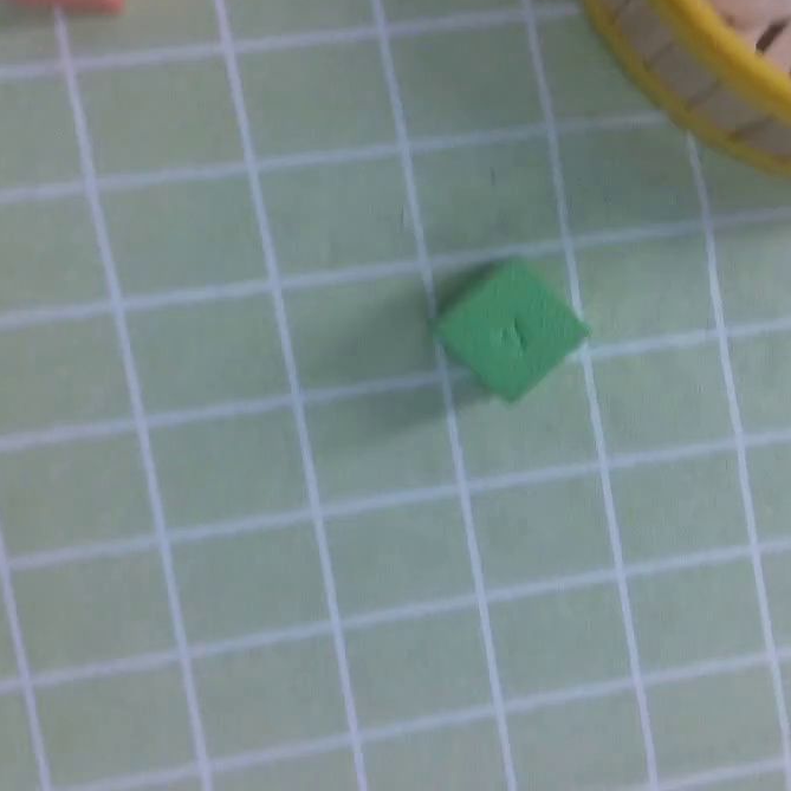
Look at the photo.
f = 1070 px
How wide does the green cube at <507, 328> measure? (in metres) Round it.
0.03m.
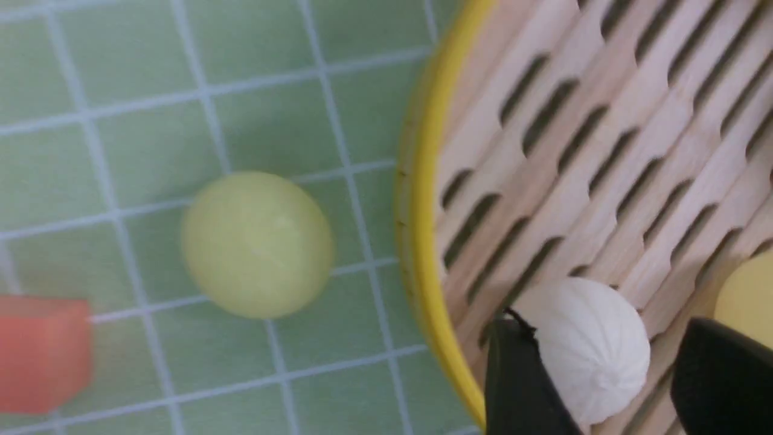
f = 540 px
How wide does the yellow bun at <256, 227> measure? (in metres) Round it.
0.05m.
